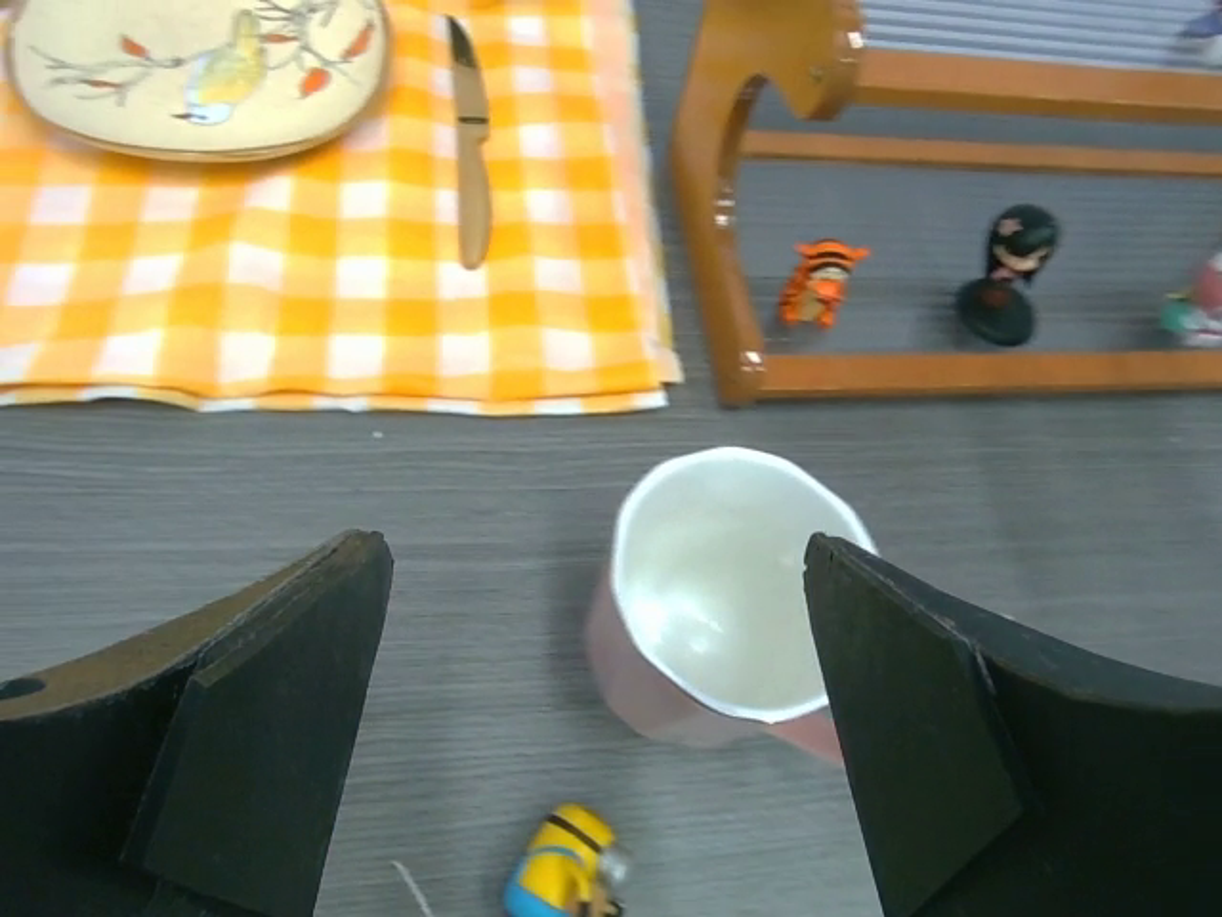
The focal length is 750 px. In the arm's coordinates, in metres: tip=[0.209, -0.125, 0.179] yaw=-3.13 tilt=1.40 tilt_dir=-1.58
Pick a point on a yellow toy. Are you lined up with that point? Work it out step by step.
Yellow toy: at (569, 874)
Where the gripper would land if it went straight down: (542, 721)
Error right in the picture ≈ 0.009 m
Error up in the picture ≈ -0.054 m
Picture right, in the arm's axes = (cos(yaw), sin(yaw)) = (cos(-3.13), sin(-3.13)) = (-1.000, -0.012)
Picture up, in the arm's axes = (-sin(yaw), cos(yaw)) = (0.012, -1.000)
Move = error right × picture right + error up × picture up = 0.009 × (-1.000, -0.012) + (-0.054) × (0.012, -1.000) = (-0.010, 0.054) m
Target = tip + move = (0.209, -0.125) + (-0.010, 0.054) = (0.199, -0.071) m
Length of the move = √((-0.010)² + 0.054²) = 0.055 m
Lined up (within 0.02 m)? 0.055 ≥ 0.02, so no
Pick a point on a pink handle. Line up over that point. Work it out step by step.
Pink handle: at (812, 734)
Where the gripper would land if it went straight down: (542, 721)
Error right in the picture ≈ 0.087 m
Error up in the picture ≈ -0.014 m
Picture right, in the arm's axes = (cos(yaw), sin(yaw)) = (cos(-3.13), sin(-3.13)) = (-1.000, -0.012)
Picture up, in the arm's axes = (-sin(yaw), cos(yaw)) = (0.012, -1.000)
Move = error right × picture right + error up × picture up = 0.087 × (-1.000, -0.012) + (-0.014) × (0.012, -1.000) = (-0.087, 0.013) m
Target = tip + move = (0.209, -0.125) + (-0.087, 0.013) = (0.122, -0.112) m
Length of the move = √((-0.087)² + 0.013²) = 0.088 m
Lined up before moving (within 0.02 m)? 0.088 ≥ 0.02, so no
